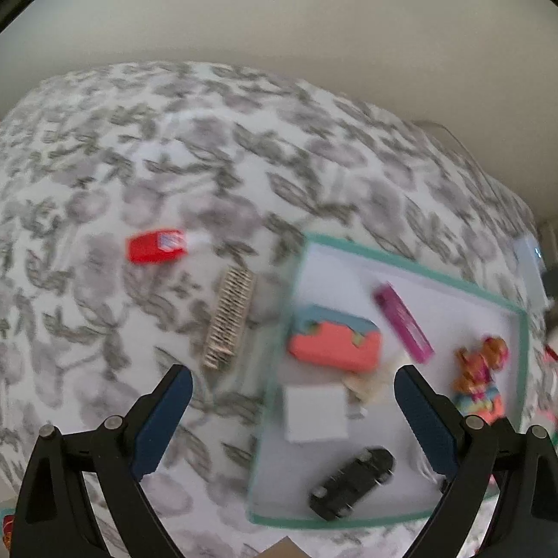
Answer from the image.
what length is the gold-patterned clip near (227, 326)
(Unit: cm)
8.5cm, roughly.

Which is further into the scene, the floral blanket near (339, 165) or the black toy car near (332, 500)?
The floral blanket, by depth.

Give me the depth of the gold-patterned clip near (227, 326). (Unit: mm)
Looks like 194mm.

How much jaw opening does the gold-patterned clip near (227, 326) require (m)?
I'd put it at 0.026m.

